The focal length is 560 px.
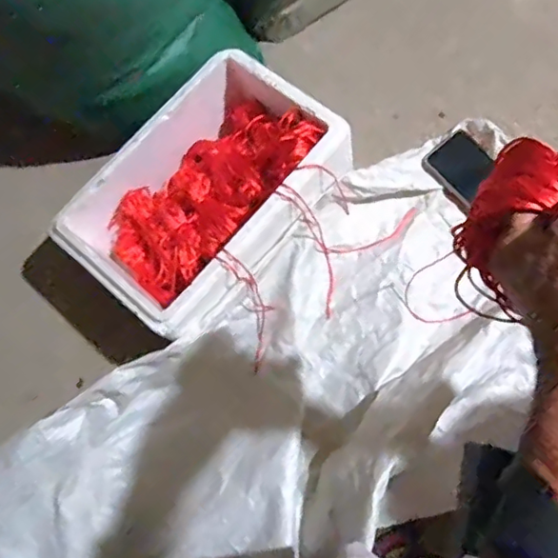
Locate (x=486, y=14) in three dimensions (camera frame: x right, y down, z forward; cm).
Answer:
(33.7, -43.1, 87.7)

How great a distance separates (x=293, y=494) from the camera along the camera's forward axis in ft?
2.221

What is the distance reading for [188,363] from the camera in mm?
742

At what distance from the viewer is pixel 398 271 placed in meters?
0.752

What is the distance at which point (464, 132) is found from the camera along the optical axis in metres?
0.794

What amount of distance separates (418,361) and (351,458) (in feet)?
0.483

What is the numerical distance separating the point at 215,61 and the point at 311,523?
1.956 ft

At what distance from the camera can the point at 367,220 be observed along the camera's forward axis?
78.5 centimetres

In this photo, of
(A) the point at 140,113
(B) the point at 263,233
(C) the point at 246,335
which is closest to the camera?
(B) the point at 263,233

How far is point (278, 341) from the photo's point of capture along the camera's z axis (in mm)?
744

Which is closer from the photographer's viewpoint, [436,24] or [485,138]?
[485,138]

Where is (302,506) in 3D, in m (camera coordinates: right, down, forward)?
(0.029, 0.274, 0.679)

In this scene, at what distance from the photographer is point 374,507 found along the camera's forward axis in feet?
1.929

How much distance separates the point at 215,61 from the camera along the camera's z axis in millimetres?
742

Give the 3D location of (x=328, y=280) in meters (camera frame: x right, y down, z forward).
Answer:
(0.071, 0.002, 0.776)

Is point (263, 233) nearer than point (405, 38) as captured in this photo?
Yes

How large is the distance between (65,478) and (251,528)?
0.236 meters

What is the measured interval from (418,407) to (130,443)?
1.204 feet

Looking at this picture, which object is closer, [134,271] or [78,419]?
[78,419]

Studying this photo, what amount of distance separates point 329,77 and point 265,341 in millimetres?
448

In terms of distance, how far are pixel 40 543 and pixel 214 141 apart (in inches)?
22.18

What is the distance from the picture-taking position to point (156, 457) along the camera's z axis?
0.750 m

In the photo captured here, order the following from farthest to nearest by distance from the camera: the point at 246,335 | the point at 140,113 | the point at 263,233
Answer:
the point at 140,113, the point at 246,335, the point at 263,233
